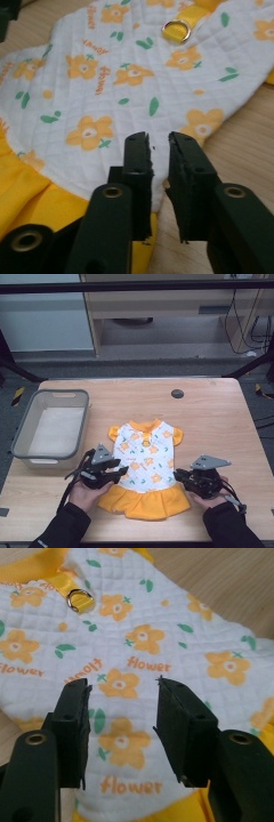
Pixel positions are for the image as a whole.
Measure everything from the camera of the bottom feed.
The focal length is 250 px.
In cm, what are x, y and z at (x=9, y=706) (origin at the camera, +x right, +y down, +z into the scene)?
(-7.5, 1.3, 13.8)

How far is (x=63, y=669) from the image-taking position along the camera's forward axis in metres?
0.162

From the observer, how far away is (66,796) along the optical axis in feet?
0.435

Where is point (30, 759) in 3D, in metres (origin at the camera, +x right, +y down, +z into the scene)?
(-0.026, 0.018, 0.057)

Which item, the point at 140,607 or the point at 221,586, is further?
the point at 221,586

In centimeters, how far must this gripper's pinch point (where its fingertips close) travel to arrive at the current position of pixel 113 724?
3.5

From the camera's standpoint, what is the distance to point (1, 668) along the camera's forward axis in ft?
0.488

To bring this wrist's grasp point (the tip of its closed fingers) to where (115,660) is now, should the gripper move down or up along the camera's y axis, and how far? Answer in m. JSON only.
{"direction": "up", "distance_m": 0.025}

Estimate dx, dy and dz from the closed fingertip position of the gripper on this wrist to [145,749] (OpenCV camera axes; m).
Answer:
(0.013, 0.029, 0.027)

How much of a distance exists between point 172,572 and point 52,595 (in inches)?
5.46

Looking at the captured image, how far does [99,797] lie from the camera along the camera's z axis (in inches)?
4.84

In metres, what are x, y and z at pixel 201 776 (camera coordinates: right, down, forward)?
(0.017, 0.025, 0.071)

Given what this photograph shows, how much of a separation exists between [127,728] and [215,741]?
0.266ft

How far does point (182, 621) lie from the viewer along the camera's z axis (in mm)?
211

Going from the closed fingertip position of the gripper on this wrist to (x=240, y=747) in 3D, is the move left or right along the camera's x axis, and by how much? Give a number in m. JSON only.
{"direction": "right", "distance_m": 0.033}

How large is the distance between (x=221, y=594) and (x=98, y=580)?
124mm

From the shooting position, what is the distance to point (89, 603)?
0.680 feet

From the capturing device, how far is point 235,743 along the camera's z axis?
0.065 metres

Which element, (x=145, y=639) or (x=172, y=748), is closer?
(x=172, y=748)

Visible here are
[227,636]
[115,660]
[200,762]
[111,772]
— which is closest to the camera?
[200,762]

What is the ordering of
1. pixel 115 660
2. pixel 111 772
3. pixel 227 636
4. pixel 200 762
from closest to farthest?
1. pixel 200 762
2. pixel 111 772
3. pixel 115 660
4. pixel 227 636

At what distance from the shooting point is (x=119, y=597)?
220 mm

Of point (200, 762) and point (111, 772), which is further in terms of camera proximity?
point (111, 772)

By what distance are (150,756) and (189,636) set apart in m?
0.105

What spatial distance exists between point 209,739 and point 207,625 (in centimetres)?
16.5

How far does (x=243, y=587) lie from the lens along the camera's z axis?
0.274 metres

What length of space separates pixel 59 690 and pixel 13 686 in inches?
1.13
